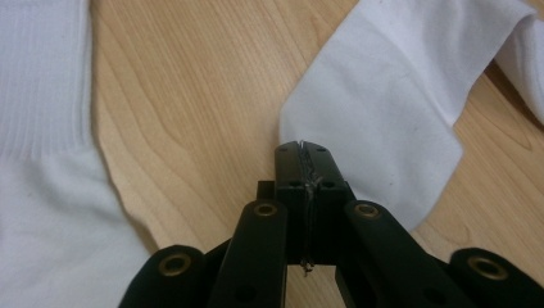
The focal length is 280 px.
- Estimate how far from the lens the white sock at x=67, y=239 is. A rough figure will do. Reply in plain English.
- Roughly 11 centimetres from the viewpoint.
